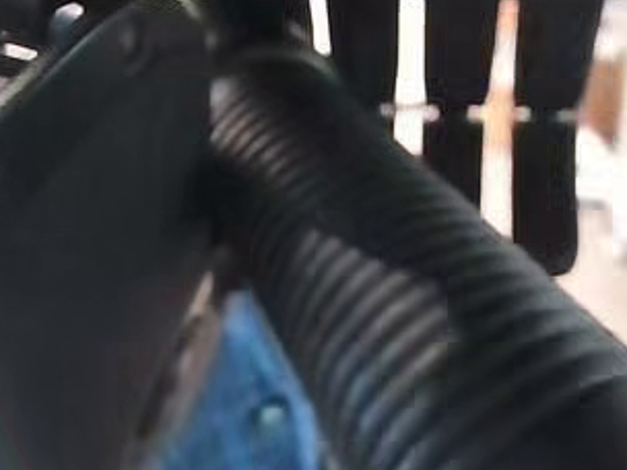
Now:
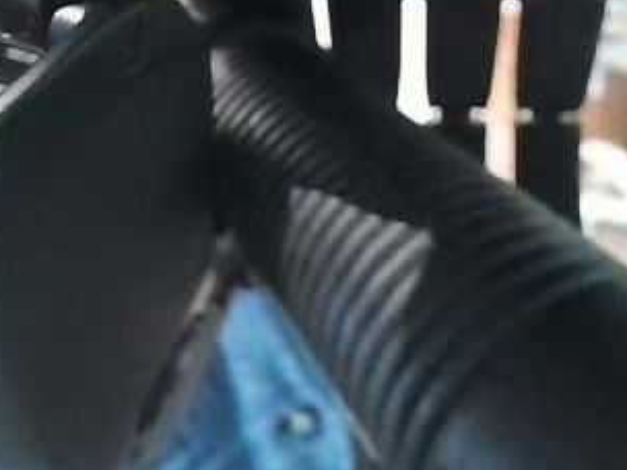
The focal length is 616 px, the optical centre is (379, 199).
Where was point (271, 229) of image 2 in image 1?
on the gripper
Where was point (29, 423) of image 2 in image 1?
on the gripper
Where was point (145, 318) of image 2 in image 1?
on the gripper
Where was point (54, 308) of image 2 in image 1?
on the gripper
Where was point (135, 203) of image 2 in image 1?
on the gripper
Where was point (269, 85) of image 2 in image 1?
on the gripper
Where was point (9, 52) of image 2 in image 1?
moved
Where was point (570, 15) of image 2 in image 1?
on the gripper
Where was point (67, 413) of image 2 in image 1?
on the gripper
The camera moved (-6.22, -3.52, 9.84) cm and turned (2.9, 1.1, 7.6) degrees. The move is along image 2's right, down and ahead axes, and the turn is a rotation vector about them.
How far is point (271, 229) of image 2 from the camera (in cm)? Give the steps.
Match in image 1: it moves with the camera, so can't triangulate
Depth ≈ 7.6 cm
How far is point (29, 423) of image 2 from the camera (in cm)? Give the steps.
Match in image 1: it moves with the camera, so can't triangulate
Depth ≈ 7.2 cm
